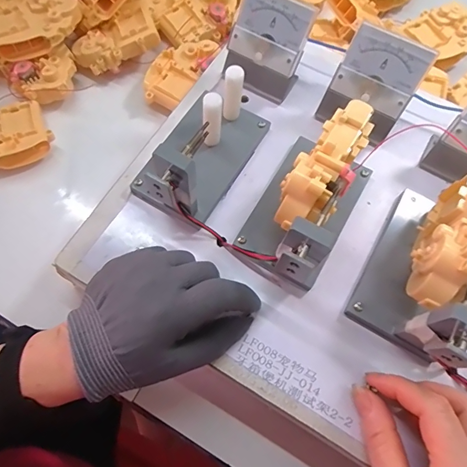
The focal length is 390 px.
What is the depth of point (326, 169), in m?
0.24
